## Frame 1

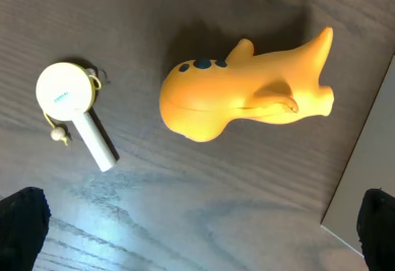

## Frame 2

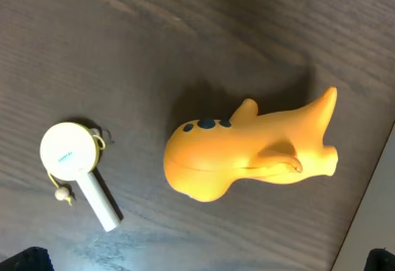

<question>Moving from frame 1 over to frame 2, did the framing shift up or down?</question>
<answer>up</answer>
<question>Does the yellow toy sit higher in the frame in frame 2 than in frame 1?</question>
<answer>no</answer>
